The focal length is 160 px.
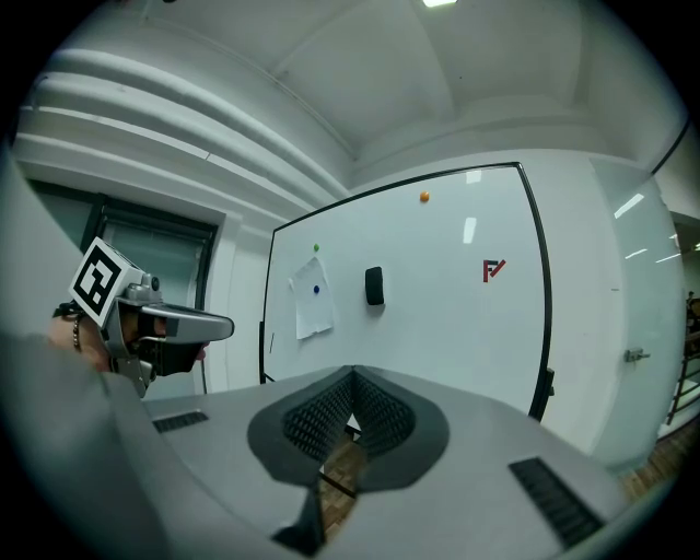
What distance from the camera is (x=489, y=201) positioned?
350 millimetres

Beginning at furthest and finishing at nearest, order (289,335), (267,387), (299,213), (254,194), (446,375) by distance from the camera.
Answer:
(299,213) → (254,194) → (289,335) → (446,375) → (267,387)

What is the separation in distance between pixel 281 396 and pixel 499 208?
0.56 m

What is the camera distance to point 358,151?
1.89 m

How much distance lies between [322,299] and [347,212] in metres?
0.36

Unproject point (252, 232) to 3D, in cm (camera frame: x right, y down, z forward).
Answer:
(-72.1, -36.2, 106.3)

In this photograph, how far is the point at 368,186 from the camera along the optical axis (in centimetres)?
161.4

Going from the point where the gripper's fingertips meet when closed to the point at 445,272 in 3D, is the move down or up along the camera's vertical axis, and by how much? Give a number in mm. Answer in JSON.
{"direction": "up", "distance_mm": 78}

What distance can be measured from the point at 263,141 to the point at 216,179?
523 millimetres

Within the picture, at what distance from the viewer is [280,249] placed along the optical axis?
0.89 m

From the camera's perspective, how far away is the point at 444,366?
1.213 feet

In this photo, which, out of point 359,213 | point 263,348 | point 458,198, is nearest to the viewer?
point 458,198

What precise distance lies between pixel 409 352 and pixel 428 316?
4.51 inches

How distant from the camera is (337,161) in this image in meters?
1.68

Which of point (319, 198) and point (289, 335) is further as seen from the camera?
point (319, 198)

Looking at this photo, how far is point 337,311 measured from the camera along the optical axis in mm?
596

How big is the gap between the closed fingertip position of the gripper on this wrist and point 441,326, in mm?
380

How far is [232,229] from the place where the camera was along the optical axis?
91.0 cm

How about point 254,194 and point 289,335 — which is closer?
point 289,335

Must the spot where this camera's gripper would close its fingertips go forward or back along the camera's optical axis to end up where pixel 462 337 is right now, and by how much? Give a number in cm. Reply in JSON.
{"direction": "forward", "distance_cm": 25.3}

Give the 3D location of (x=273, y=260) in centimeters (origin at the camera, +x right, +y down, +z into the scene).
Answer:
(-45.7, -12.6, 91.4)

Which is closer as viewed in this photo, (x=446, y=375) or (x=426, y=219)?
(x=446, y=375)

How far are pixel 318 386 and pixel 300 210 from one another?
1432mm

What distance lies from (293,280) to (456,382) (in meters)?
0.74

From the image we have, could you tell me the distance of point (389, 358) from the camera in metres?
0.46

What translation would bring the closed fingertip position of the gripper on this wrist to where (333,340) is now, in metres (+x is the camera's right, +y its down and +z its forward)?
(-0.063, 0.163, 0.483)

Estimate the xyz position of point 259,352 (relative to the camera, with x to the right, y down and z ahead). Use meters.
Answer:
(-0.569, 0.436, 0.901)
